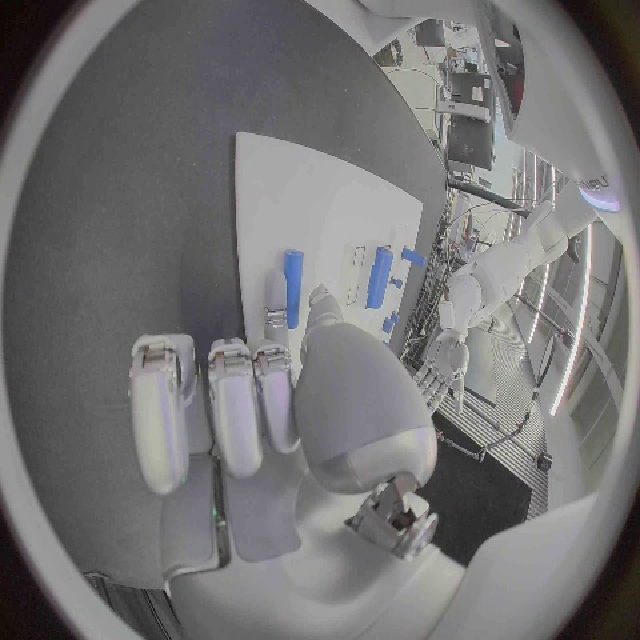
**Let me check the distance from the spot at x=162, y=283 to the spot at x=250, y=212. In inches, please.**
2.5 inches

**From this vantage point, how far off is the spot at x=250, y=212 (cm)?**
10.3 centimeters

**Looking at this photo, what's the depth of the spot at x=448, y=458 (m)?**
0.763 meters

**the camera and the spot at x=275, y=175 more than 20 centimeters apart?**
no

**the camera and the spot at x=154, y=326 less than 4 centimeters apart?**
no

